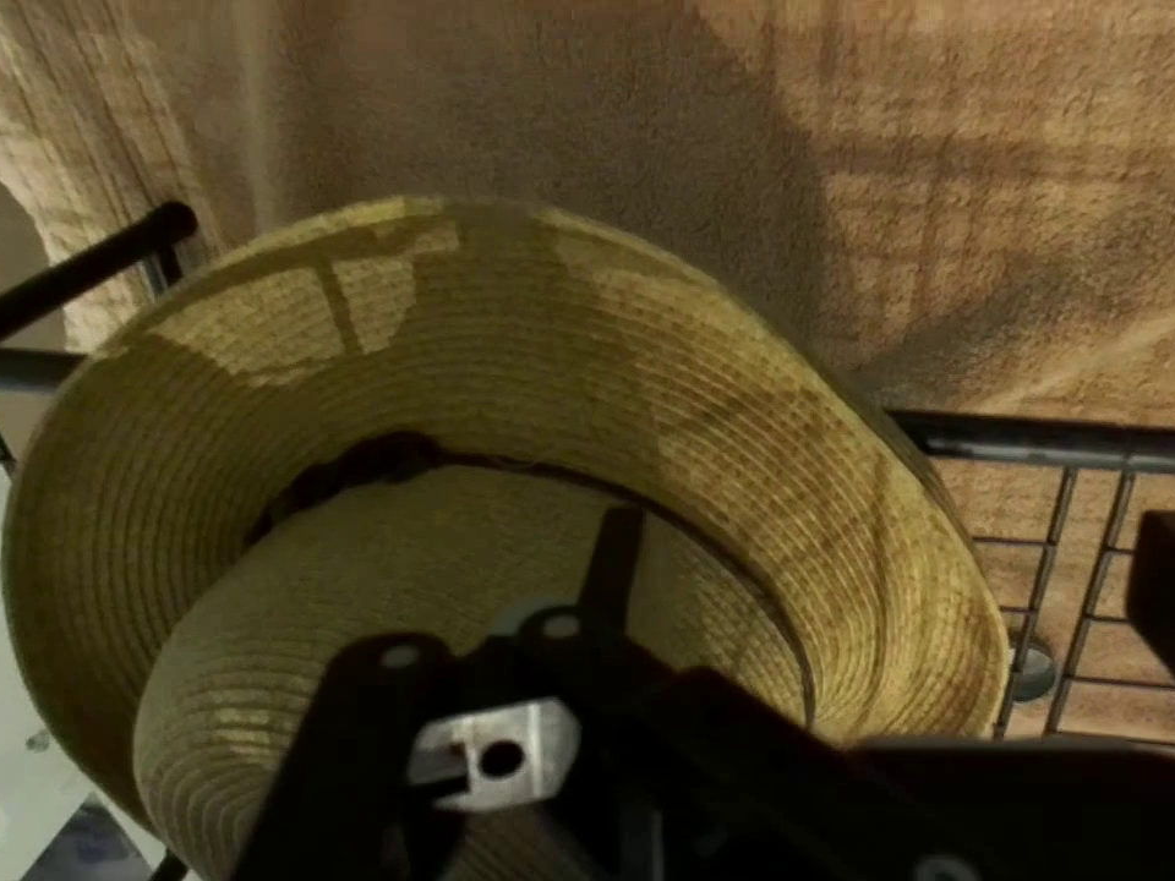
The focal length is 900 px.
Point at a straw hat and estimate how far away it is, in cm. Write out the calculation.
Position in the image: (473, 365)
Edge pixels: (7, 595), (892, 427)
Span in the image = sqrt((892 - 7)^2 + (595 - 427)^2) = 901 px
Real span: about 25.9 cm
Depth = focal length * real span / span in the image = 900 * 25.9 / 901 = 25.9 cm
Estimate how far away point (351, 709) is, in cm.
9.8
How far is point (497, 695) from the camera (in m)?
0.11
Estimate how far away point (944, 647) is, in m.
0.32
